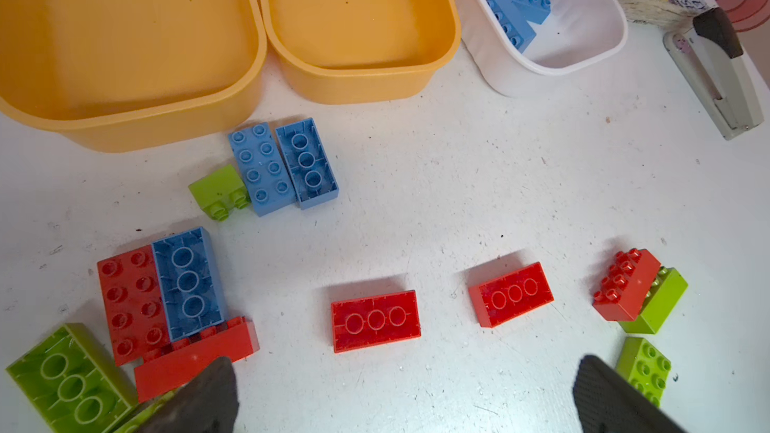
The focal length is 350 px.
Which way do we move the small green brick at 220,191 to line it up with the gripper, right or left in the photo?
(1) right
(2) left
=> 1
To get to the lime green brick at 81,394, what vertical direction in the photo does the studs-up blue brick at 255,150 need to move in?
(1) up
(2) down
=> 2
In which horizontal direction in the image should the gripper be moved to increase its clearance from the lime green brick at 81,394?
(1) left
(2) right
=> 2
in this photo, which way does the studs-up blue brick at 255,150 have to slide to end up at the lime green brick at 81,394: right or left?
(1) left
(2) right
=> 1
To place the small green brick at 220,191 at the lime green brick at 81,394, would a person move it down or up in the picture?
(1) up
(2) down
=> 2
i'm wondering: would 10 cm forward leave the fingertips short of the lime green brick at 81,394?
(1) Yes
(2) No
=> 2
